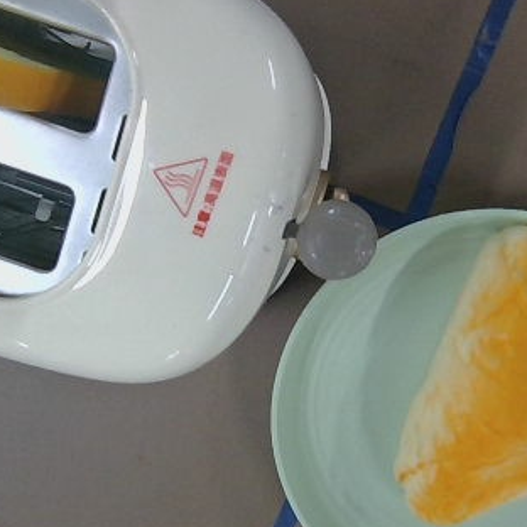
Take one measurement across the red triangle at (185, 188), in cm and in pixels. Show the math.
Physical size ≈ 1.4 cm
Edge pixels: (179, 162), (190, 210)
Size in the image = √((190 - 179)² + (210 - 162)²) = 49 px
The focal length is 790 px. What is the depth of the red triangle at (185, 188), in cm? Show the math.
Distance = focal length × physical size / size in the image = 790 × 1.4 / 49 = 22.6 cm
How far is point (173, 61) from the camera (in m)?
0.21
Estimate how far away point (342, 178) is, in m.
0.37
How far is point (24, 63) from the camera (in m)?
0.21
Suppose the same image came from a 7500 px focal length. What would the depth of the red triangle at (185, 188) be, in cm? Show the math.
Distance = focal length × physical size / size in the image = 7500 × 1.4 / 49 = 214.3 cm
